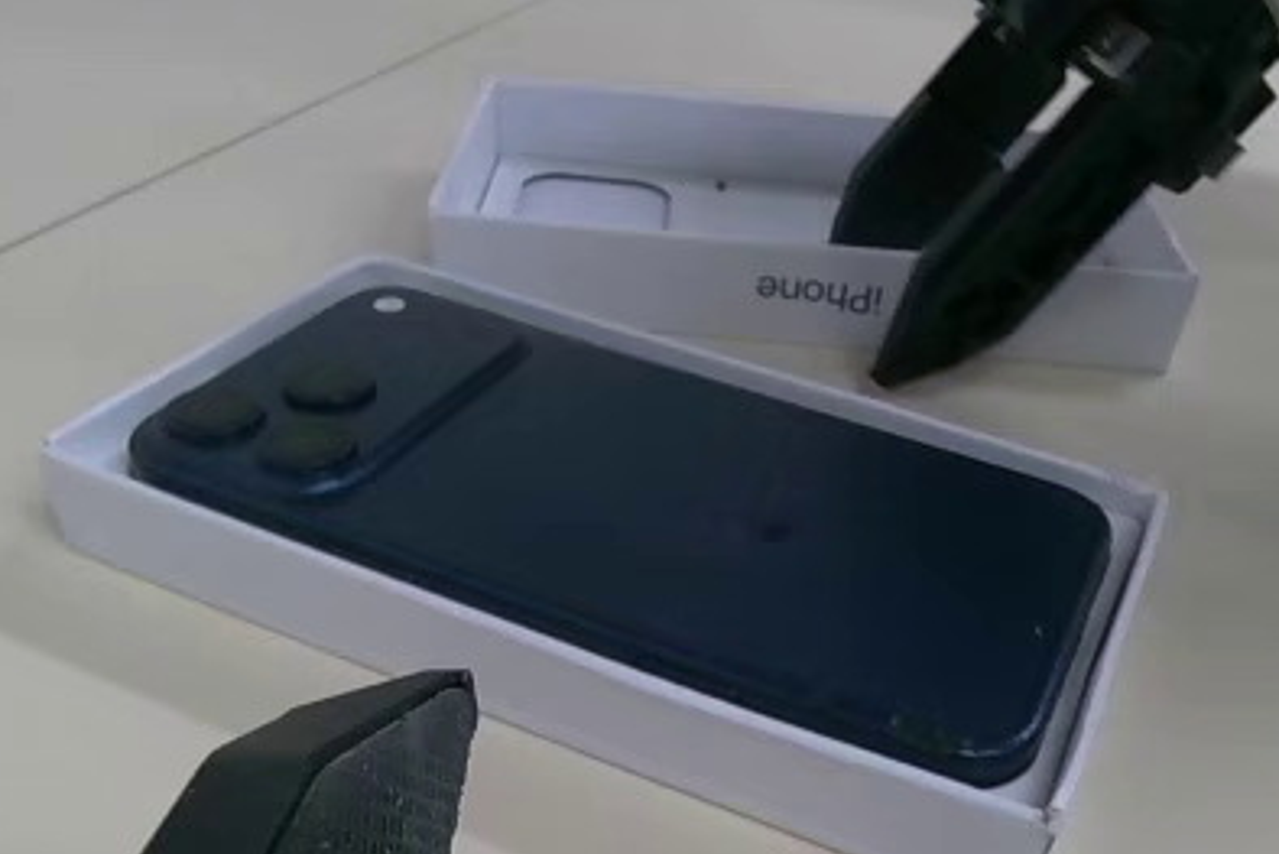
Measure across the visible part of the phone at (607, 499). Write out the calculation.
Physical span ≈ 15.1 cm
Opposite edges: (225, 372), (1075, 655)
Apparent span = √((1075 - 225)² + (655 - 372)²) = 896 px
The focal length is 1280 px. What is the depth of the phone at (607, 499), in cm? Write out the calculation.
Depth = focal length · physical span / apparent span = 1280 · 15.1 / 896 = 21.6 cm
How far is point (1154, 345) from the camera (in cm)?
29.8
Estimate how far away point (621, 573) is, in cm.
19.1
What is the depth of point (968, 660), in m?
0.186
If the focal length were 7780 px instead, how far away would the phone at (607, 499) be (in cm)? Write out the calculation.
Depth = focal length · physical span / apparent span = 7780 · 15.1 / 896 = 131.1 cm
